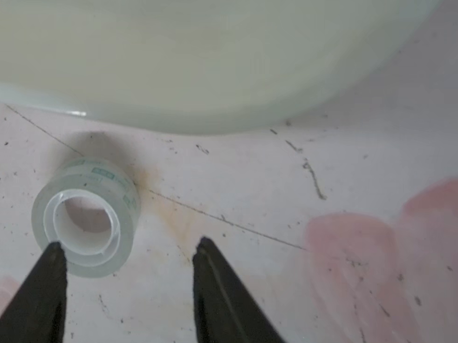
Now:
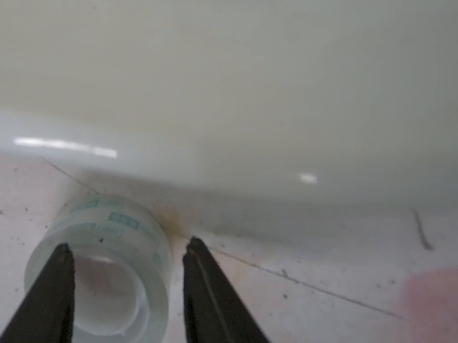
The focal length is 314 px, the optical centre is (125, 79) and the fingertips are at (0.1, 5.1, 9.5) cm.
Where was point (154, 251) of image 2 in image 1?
[124, 194]
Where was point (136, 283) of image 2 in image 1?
[111, 214]
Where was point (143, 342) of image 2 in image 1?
[116, 257]
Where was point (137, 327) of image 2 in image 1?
[112, 247]
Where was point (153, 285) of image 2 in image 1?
[123, 218]
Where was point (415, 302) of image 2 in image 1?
[315, 238]
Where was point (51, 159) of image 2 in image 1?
[54, 133]
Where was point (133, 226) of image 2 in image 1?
[110, 177]
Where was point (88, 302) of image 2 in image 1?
[80, 236]
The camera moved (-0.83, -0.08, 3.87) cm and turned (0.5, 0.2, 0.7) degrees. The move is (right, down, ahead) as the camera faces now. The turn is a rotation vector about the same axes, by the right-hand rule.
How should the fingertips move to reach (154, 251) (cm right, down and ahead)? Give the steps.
In image 1: (124, 194)
Lens distortion: small
Without the rotation = (124, 194) rotated by (-0.5, -0.2, -0.7) degrees = (124, 197)
Shift in y = 197 - 251 = -54 px
Pixels from centre = 197 - 79 = 118 px
Depth = (focal length · move down - pixels from centre · move ahead) / shift = (314 · (-0.08) - 118 · 3.87) / (-54) = (-25.12 - 456.66) / (-54) = -481.78 / (-54) = 8.9 cm
Right of the camera ≈ 0.8 cm
Down from the camera ≈ 4.6 cm
Offset = (right, down, depth) - fingertips = (0.8, 4.6, 8.9) - (0.1, 5.1, 9.5) = (0.7, -0.5, -0.6) cm
If I closed now, would that point be between the fingertips? yes
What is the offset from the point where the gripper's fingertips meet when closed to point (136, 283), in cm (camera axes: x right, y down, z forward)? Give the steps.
In image 1: (111, 214)
Lens distortion: small
Without the rotation = (111, 214) rotated by (-0.5, -0.2, -0.7) degrees = (112, 217)
Shift in y = 217 - 283 = -66 px
Pixels from centre = 217 - 79 = 138 px
Depth = (focal length · move down - pixels from centre · move ahead) / shift = (314 · (-0.08) - 138 · 3.87) / (-66) = (-25.12 - 534.06) / (-66) = -559.18 / (-66) = 8.5 cm
Right of the camera ≈ 0.3 cm
Down from the camera ≈ 5.1 cm
Offset = (right, down, depth) - fingertips = (0.3, 5.1, 8.5) - (0.1, 5.1, 9.5) = (0.2, 0.0, -1.0) cm
If I closed now, would that point be between the fingertips? yes
